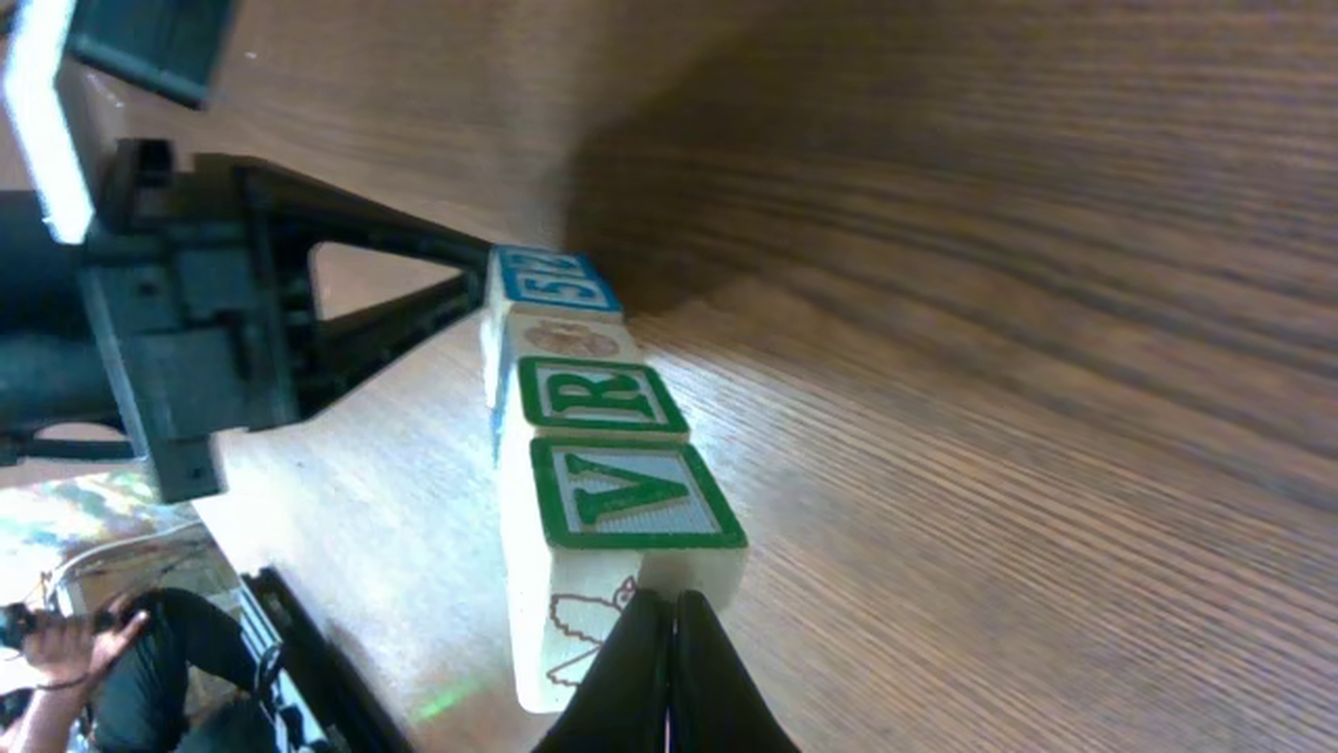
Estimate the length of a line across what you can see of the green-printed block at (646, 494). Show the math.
True span ≈ 2.8 cm
Endpoints: (538, 491), (722, 497)
Span in the image = √((722 − 538)² + (497 − 491)²) = 184 px
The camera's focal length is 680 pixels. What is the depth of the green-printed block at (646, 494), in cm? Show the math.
Depth = focal length × true span / span in the image = 680 × 2.8 / 184 = 10.3 cm
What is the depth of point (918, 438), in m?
0.15
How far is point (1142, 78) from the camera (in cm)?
11.9
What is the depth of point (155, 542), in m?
2.10
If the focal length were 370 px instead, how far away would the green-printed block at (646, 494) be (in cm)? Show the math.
Depth = focal length × true span / span in the image = 370 × 2.8 / 184 = 5.6 cm
